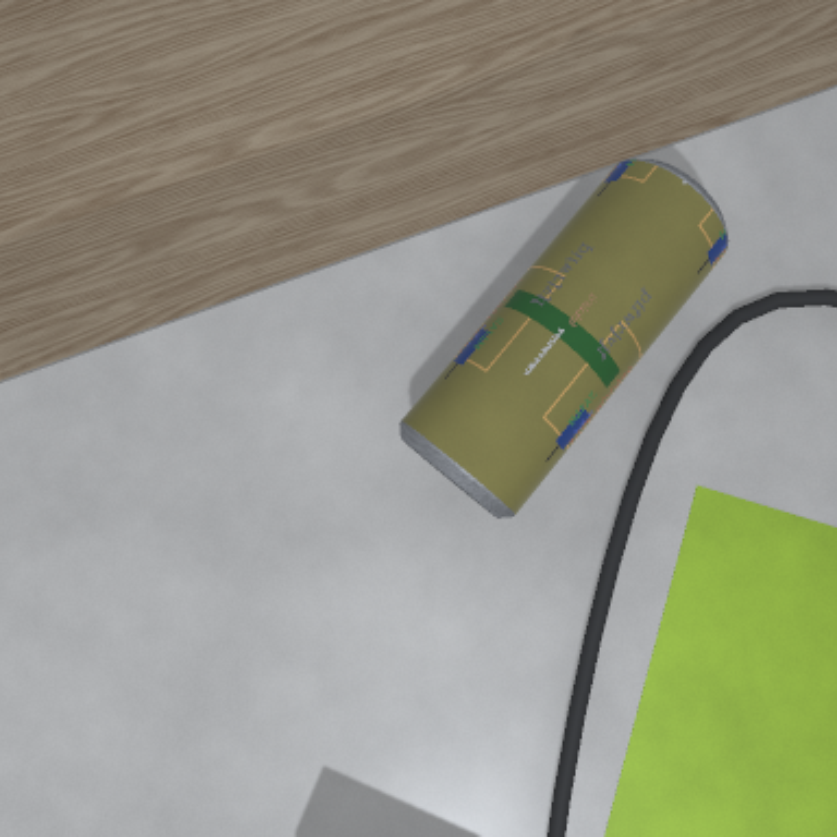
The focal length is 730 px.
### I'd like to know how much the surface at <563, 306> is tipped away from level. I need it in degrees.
11 degrees

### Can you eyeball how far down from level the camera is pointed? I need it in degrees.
80 degrees

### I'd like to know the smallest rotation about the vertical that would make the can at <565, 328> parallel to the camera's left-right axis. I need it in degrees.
50 degrees

